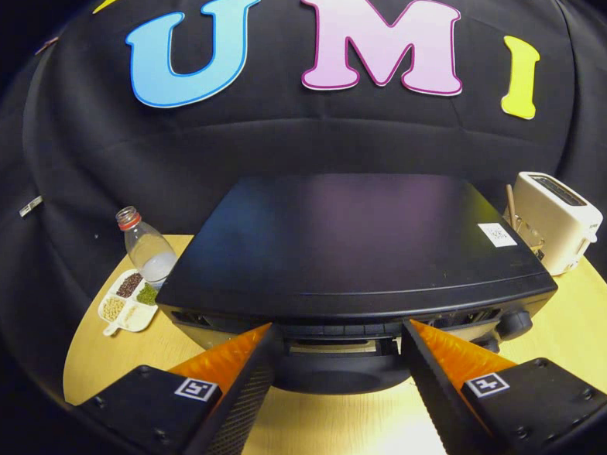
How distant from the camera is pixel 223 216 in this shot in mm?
244

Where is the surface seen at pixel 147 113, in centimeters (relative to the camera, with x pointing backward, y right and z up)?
(-44.9, -37.8, 29.4)

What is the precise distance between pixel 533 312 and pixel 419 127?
1.627 feet

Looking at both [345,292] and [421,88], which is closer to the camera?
[345,292]

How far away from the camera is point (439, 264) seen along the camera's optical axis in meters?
0.165

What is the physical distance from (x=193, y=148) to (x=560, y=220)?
764mm

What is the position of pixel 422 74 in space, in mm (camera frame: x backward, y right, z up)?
(-407, 240, 383)

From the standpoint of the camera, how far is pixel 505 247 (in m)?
0.167

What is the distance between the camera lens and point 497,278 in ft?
0.466

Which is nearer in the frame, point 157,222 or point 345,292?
point 345,292

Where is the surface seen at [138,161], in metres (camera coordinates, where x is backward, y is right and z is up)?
(-0.521, -0.426, 0.184)

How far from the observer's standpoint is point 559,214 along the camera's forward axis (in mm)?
271

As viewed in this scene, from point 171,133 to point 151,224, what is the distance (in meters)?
0.301

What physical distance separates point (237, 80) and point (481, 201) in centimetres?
50.2

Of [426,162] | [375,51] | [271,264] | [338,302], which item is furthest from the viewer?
[426,162]

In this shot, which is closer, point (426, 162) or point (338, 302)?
point (338, 302)

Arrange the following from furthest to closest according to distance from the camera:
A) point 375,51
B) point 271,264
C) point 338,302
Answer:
point 375,51 → point 271,264 → point 338,302

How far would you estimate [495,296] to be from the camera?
0.130 metres

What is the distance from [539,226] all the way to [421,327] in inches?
17.56

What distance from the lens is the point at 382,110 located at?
0.468 m

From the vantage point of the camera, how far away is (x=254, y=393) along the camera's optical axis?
89 mm

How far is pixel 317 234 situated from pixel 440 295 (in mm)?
111

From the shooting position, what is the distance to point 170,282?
17.2cm
